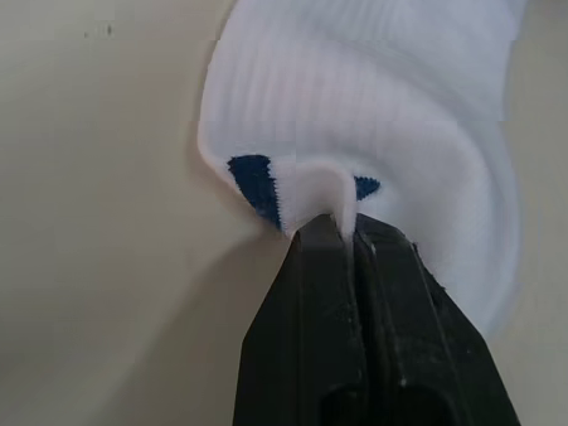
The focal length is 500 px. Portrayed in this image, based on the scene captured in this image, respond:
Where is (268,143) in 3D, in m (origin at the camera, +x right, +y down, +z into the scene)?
(-0.003, -0.015, 0.102)

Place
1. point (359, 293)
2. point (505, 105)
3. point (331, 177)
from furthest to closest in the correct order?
point (505, 105), point (331, 177), point (359, 293)

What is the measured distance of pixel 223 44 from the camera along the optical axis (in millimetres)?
110

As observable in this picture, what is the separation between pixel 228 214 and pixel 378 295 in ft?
0.15

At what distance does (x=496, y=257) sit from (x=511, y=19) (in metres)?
0.09

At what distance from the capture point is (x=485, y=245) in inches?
4.04

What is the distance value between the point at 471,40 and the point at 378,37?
0.121 feet

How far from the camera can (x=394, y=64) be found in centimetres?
11.5

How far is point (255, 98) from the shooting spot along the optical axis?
103 mm

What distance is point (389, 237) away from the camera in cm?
8.0

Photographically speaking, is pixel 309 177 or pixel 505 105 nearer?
pixel 309 177

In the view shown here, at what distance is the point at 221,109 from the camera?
0.10 metres

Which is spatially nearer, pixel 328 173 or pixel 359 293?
pixel 359 293

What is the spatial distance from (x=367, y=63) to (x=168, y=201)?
5.3cm

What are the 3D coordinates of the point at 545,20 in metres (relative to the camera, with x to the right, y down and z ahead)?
(0.099, -0.073, 0.178)

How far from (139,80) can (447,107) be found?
6.9 cm

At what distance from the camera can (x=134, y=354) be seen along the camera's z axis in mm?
91

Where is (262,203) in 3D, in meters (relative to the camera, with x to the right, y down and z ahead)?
(-0.004, -0.002, 0.099)

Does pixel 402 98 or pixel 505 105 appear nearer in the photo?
pixel 402 98

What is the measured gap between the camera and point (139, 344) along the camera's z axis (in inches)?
3.62

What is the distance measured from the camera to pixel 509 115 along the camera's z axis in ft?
0.47

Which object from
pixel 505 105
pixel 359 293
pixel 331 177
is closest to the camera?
pixel 359 293

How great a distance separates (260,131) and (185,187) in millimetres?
19
